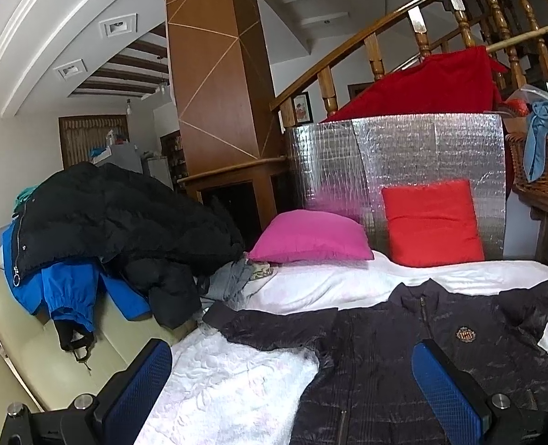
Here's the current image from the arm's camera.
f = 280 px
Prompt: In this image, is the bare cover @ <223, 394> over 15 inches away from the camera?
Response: Yes

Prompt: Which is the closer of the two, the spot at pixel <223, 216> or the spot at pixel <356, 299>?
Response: The spot at pixel <356, 299>

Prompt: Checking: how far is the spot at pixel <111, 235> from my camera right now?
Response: 23.5 inches

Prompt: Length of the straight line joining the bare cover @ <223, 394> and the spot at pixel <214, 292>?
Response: 13.7 inches

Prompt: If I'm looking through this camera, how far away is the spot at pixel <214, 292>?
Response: 31.3 inches

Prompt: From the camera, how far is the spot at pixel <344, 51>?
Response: 44.6 inches

